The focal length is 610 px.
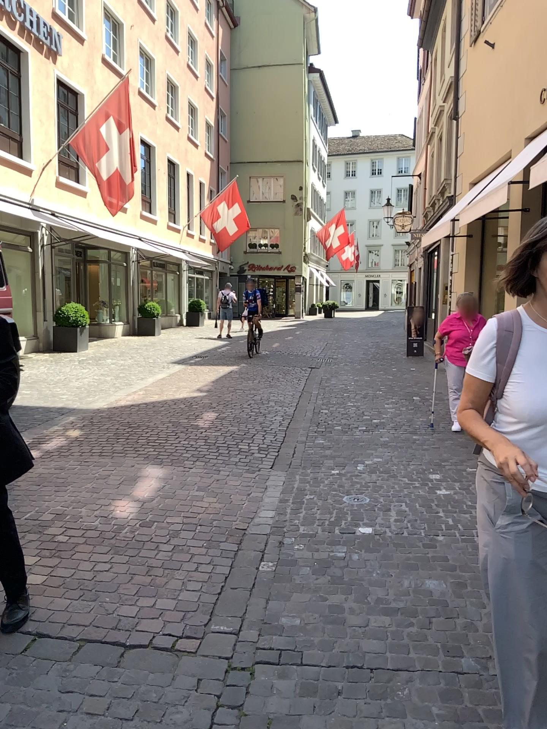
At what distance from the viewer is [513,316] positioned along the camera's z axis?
1.80 m

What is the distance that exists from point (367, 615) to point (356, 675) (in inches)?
18.0

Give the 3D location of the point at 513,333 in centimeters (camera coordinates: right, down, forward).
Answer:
(70, -9, 177)

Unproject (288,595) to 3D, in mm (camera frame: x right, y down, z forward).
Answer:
(66, 1181, 3082)

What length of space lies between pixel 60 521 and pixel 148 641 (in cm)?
150

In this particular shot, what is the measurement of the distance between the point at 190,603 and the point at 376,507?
1.75 meters

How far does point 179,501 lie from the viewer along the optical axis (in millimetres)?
4387

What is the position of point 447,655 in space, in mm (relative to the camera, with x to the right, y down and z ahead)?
(725, 1229, 2551)

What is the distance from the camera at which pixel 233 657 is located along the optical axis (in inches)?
101

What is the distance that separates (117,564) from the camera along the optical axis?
3.36m

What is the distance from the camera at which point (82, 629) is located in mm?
2721

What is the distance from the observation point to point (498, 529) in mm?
1773

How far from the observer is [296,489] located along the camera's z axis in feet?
15.4

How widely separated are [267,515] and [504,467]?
272cm

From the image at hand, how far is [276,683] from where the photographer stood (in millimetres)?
2404

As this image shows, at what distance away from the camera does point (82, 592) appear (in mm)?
3035
